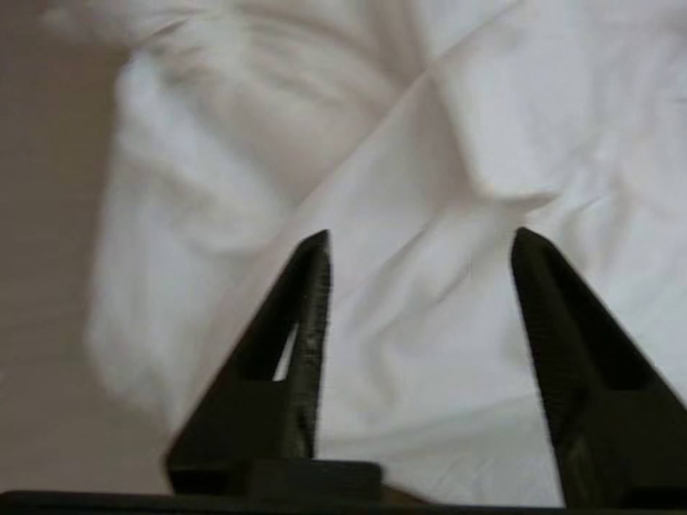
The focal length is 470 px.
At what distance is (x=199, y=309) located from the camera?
1.400 feet

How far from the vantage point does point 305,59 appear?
481 millimetres

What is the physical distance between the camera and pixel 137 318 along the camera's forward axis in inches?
16.51

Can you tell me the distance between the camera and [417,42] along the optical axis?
50.8cm

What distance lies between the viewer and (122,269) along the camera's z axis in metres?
0.442

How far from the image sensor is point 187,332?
1.371ft
